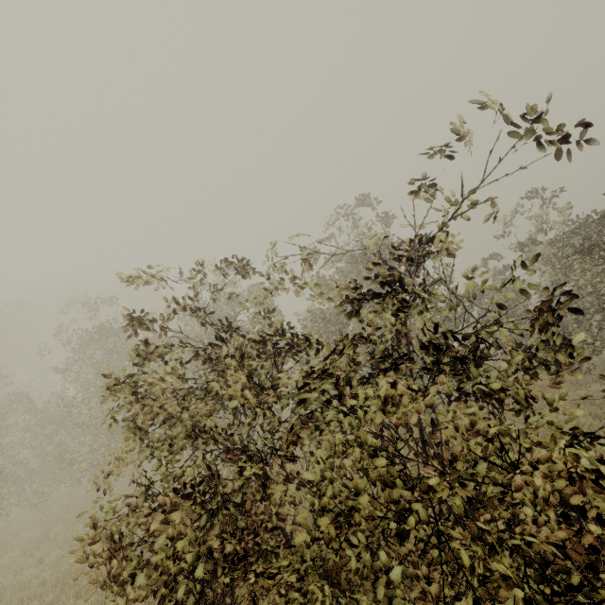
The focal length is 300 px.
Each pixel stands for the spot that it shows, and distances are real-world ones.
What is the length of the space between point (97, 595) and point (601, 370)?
13.5 m

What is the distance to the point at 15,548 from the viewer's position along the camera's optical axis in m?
8.40

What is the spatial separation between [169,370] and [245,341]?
3.34 feet

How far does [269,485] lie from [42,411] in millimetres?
13976

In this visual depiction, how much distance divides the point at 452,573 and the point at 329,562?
826mm

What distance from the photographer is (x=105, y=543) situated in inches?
78.2

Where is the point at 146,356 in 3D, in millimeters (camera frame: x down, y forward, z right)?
(498, 2773, -1426)

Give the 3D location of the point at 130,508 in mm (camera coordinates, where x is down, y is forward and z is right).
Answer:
(1456, 2143, -1215)

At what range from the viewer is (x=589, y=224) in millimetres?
7113

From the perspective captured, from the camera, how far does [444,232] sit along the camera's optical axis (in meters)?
2.26

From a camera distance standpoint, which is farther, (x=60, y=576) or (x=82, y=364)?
(x=82, y=364)

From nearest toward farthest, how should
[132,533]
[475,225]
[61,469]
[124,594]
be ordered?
[124,594] → [132,533] → [61,469] → [475,225]

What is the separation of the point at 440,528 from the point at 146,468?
1506 cm

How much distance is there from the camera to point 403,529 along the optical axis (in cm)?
210

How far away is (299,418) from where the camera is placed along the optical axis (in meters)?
1.65

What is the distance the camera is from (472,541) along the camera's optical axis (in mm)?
1479

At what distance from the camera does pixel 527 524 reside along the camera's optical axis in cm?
166

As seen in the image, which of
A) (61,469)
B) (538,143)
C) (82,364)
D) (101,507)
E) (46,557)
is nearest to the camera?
(538,143)

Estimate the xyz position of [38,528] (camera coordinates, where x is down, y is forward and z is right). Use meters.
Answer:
(6.96, 9.30, -8.13)

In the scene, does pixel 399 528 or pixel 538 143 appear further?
pixel 399 528

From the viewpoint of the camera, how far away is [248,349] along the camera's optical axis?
3346 millimetres

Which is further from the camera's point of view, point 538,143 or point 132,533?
point 132,533
